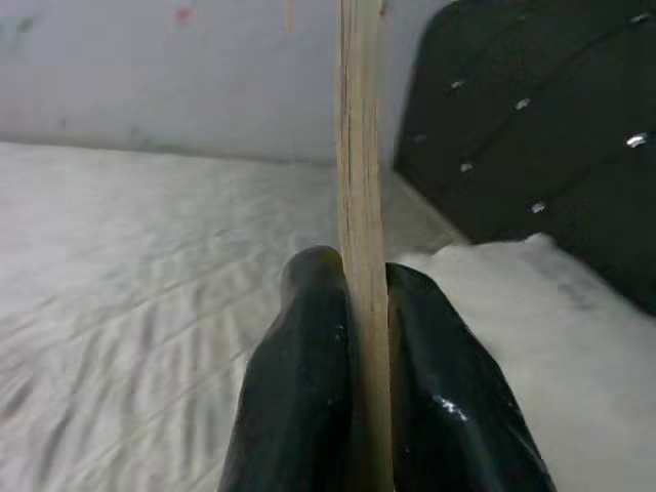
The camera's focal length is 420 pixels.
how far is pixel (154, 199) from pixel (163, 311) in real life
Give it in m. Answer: 0.427
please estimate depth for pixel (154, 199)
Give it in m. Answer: 1.002
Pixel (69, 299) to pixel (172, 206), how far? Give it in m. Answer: 0.371
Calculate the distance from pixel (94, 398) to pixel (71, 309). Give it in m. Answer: 0.191
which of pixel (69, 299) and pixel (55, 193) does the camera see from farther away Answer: pixel (55, 193)
